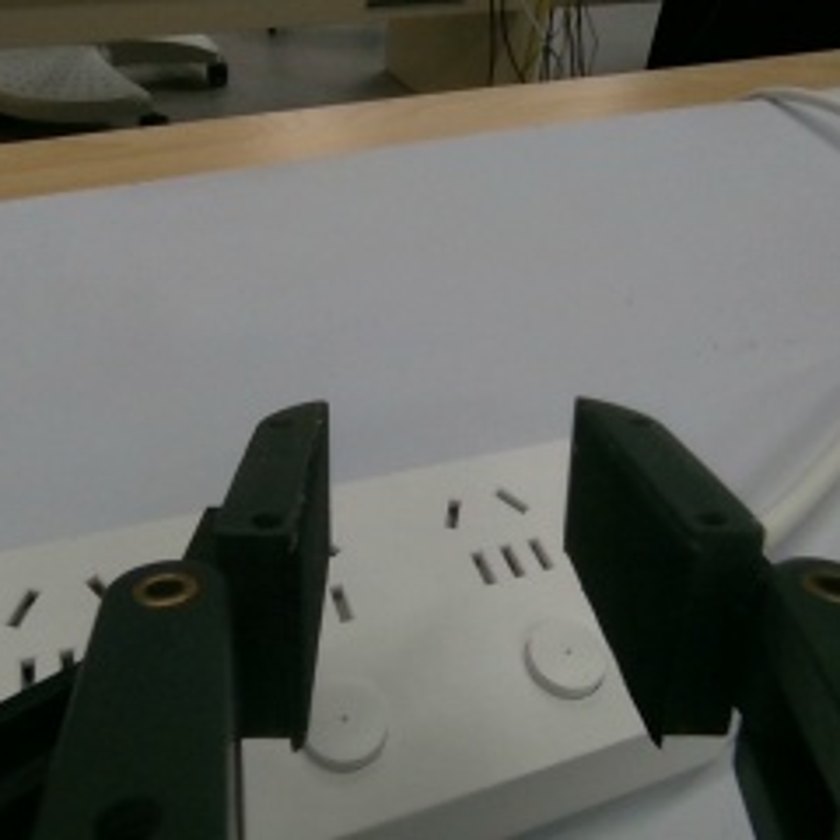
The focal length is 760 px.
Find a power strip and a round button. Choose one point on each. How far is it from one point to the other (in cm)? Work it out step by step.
Power strip: at (477, 733), depth ≈ 12.6 cm
Round button: at (565, 649), depth ≈ 13.6 cm
Difference in the image plane ≈ 2.0 cm
Depth difference = 13.6 - 12.6 = 1.0 cm
Total distance = √(difference in the image plane² + depth difference²) = √(2.0² + 1.0²) = 2.2 cm
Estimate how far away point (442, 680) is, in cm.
13.2
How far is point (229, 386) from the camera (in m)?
0.227
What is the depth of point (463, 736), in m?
0.125
